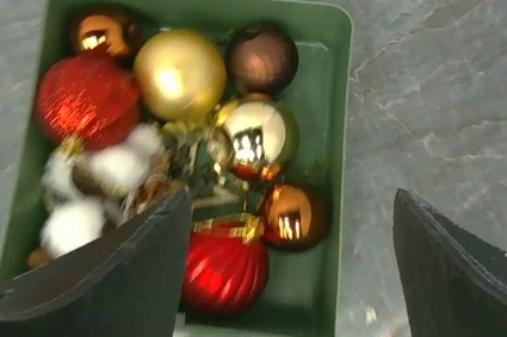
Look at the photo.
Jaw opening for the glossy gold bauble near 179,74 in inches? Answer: 2.1 inches
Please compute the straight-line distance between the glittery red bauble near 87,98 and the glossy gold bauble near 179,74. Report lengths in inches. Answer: 2.1 inches
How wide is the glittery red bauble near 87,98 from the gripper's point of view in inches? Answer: 2.1 inches
